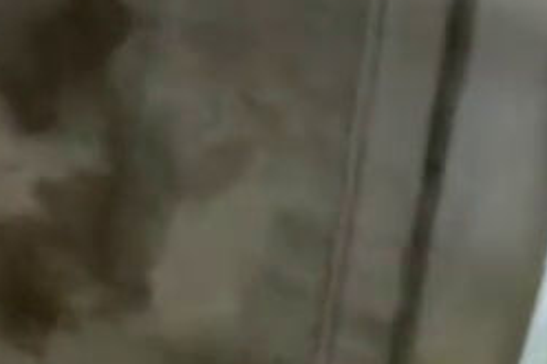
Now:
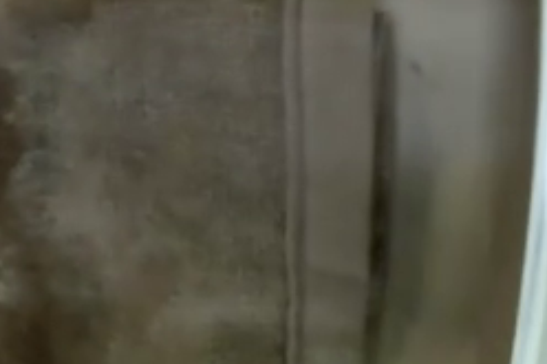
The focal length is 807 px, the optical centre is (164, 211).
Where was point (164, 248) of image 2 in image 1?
[240, 133]
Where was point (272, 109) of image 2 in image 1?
[357, 20]
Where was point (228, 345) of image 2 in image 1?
[281, 235]
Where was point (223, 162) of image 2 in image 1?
[306, 62]
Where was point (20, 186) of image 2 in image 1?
[122, 61]
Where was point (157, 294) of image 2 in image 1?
[226, 177]
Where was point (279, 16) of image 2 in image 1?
out of view
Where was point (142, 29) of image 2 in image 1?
out of view
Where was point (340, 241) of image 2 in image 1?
[400, 150]
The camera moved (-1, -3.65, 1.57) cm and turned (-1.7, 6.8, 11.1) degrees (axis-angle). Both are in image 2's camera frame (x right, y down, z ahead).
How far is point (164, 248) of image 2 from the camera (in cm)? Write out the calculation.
In image 1: (240, 133)
Lens distortion: small
Without the rotation = (240, 133) rotated by (1.7, -6.8, -11.1) degrees = (126, 105)
Disparity in y = 105 - 248 = -143 px
Pixels from centre = 105 - 211 = -106 px
Depth = (focal length · move down - pixels from centre · move ahead) / disparity = (807 · (-3.65) - (-106) · 1.57) / (-143) = (-2945.55 - (-166.42)) / (-143) = -2779.13 / (-143) = 19.4 cm
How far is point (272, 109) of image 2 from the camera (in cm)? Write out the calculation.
In image 1: (357, 20)
Lens distortion: too large to triangulate
Estimated depth ≈ 17.9 cm
